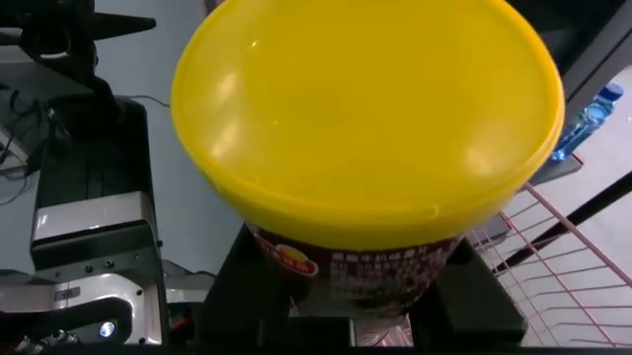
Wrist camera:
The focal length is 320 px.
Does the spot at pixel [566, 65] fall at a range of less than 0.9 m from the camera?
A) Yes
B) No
A
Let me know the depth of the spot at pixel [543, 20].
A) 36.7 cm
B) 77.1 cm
A
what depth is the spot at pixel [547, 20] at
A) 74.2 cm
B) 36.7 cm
B
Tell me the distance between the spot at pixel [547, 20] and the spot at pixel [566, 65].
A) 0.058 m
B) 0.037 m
A
